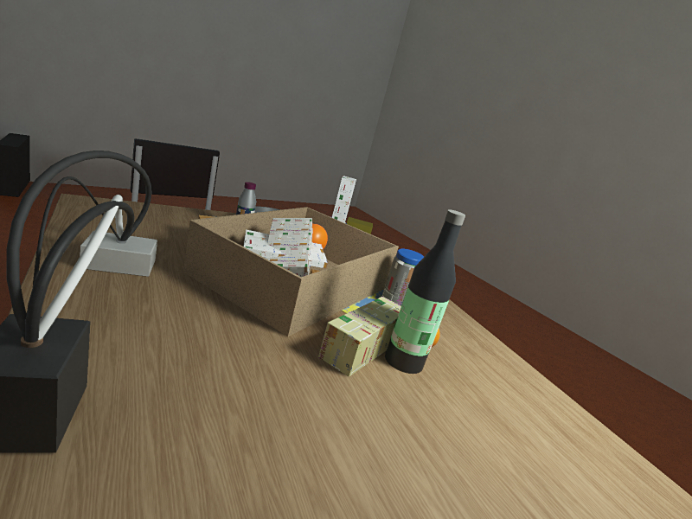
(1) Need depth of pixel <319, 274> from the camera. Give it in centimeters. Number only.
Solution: 80.3
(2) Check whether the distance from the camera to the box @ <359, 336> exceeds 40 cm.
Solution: yes
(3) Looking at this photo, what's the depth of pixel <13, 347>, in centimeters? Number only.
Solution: 45.4
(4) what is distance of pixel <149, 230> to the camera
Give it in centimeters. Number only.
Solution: 109.1
